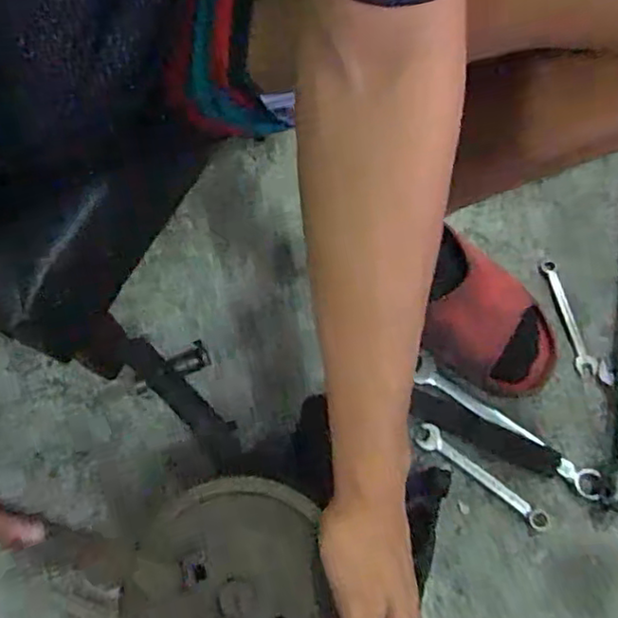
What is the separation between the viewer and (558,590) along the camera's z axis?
59.3 centimetres

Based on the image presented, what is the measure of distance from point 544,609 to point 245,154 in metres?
0.560

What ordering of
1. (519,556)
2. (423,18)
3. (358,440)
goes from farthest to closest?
(519,556) → (358,440) → (423,18)

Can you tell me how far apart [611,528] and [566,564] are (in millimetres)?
55

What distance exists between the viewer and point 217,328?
67.4cm

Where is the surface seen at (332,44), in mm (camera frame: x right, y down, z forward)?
(10, -119, 289)

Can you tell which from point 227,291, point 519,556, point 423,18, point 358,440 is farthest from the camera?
point 227,291

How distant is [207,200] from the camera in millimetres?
722

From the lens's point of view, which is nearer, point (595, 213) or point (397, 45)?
point (397, 45)

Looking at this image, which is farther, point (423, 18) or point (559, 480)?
point (559, 480)

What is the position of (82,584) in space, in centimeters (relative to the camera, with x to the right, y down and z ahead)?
(-21.0, 25.6, 59.8)

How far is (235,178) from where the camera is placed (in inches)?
28.77

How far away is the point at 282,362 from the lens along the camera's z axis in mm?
659

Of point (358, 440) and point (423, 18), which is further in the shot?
point (358, 440)

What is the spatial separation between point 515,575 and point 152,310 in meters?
0.441

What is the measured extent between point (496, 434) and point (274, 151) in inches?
15.60

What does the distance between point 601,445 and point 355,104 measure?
0.475 m

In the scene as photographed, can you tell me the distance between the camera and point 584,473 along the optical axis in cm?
61.9

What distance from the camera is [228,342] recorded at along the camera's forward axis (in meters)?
0.668

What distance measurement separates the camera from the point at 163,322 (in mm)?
672

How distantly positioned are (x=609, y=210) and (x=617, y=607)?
403 millimetres

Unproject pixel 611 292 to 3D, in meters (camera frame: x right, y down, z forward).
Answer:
(0.319, -0.017, 0.678)

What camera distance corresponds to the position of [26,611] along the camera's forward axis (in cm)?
59.0
